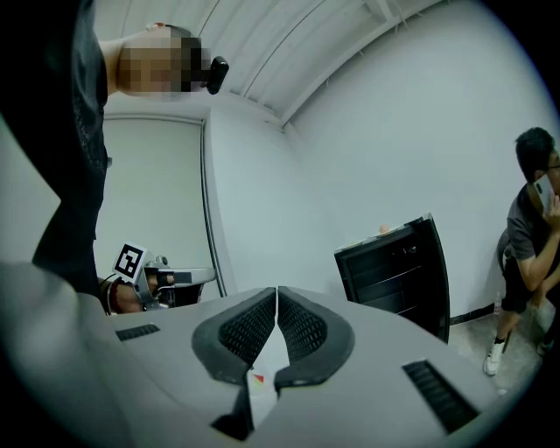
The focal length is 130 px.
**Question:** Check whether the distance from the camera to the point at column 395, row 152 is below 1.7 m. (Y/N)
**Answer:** Y

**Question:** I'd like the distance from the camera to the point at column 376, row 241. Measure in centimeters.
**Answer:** 46.3 cm

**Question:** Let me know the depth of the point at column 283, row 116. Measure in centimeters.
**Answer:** 158.7 cm

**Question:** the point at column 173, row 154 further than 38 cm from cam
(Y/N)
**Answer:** Y

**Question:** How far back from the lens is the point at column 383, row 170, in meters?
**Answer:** 0.966 m

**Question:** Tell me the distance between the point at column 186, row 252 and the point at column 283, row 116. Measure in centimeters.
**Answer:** 203.7 cm

